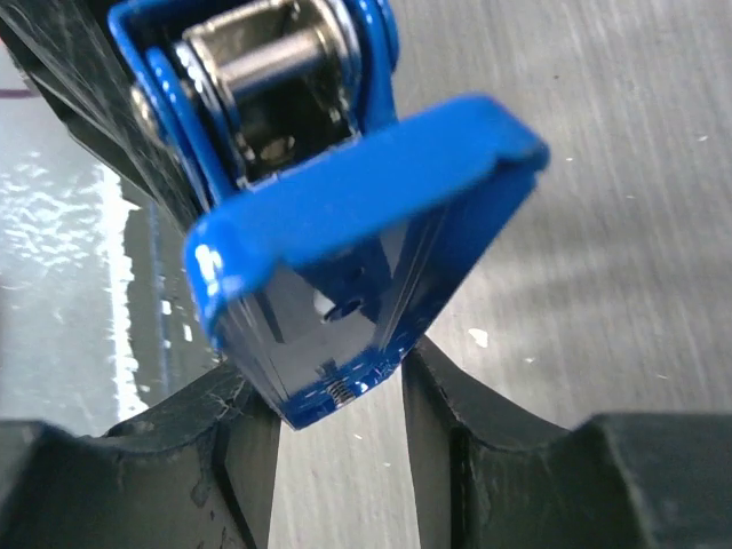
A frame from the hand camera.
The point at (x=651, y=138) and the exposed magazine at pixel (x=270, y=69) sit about 21.1 centimeters from each other.
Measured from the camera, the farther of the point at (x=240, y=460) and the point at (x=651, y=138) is the point at (x=651, y=138).
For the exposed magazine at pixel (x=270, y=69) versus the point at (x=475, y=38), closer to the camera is the exposed magazine at pixel (x=270, y=69).
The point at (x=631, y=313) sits 22.1 centimeters from the camera.
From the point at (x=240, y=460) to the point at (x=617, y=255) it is 19.9 centimeters.
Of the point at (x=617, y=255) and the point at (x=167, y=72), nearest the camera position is the point at (x=167, y=72).
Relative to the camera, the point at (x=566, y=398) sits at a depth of 23.3 centimeters.
